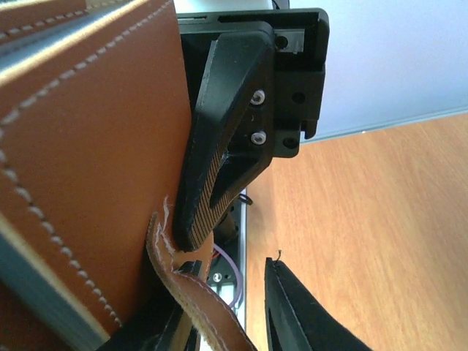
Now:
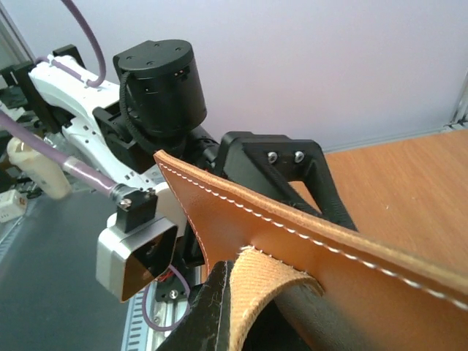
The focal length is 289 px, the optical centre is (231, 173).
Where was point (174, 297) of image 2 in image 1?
[218, 280]
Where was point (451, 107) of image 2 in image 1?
out of view
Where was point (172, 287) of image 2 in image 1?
[216, 269]
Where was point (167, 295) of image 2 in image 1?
[211, 277]
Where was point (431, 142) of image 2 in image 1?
out of view
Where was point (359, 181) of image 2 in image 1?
[432, 158]
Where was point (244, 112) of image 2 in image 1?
hidden
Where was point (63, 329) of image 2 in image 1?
hidden
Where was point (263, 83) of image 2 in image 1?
hidden
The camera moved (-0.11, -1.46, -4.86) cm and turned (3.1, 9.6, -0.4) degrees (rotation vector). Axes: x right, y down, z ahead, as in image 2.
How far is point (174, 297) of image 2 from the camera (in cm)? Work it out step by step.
Same point in image 1: (218, 280)
Lens distortion: small
With the camera's turn undone = (218, 280) rotated by (-3.1, -9.6, 0.4) degrees = (167, 301)
Disparity in x = 167 - 174 = -7 px, too small to triangulate
Estimated depth ≈ 50.8 cm
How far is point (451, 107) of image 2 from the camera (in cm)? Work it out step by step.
Same point in image 1: out of view, so can't triangulate
Estimated depth ≈ 76.5 cm
